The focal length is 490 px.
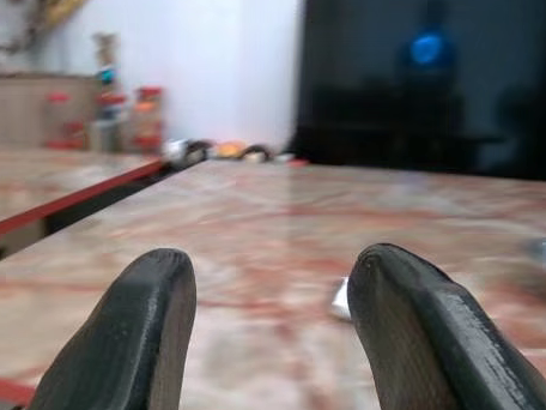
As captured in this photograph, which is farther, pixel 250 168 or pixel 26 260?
pixel 250 168

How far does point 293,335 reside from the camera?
376 mm

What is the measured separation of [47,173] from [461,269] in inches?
30.59

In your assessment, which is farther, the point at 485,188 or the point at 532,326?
the point at 485,188

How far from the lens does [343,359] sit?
34.6 centimetres

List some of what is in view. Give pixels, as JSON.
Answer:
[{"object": "blurred spoon", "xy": [340, 299]}]

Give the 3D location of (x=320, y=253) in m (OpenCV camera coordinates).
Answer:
(0.054, 0.056, 0.563)

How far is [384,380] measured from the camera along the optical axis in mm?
85

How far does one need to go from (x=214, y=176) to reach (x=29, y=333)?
64.0 centimetres

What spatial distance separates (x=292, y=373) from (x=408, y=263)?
25.9 centimetres

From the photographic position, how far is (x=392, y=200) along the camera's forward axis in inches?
34.35

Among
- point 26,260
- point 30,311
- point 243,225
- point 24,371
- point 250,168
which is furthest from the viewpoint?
point 250,168

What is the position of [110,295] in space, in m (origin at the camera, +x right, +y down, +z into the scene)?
(-0.026, 0.014, 0.075)

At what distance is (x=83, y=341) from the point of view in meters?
0.064

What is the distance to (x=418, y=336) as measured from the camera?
0.229 ft

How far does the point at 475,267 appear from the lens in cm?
53.2

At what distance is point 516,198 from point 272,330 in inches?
27.85

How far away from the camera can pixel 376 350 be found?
0.294 feet
